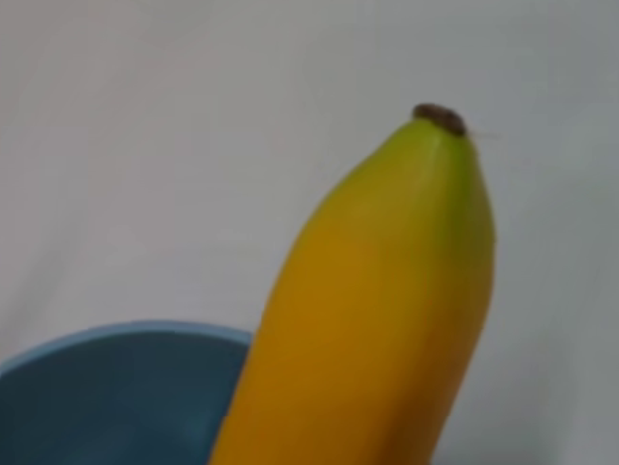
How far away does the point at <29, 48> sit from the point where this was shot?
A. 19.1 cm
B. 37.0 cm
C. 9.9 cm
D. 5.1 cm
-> B
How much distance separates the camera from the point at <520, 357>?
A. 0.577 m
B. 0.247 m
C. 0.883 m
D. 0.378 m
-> B
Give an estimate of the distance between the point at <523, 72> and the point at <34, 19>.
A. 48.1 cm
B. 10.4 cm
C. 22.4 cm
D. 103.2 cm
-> C
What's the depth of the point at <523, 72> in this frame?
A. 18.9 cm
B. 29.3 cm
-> B
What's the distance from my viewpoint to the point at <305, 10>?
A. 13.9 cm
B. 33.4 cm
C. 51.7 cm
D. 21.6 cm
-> B
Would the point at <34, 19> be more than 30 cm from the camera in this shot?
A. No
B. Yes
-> B
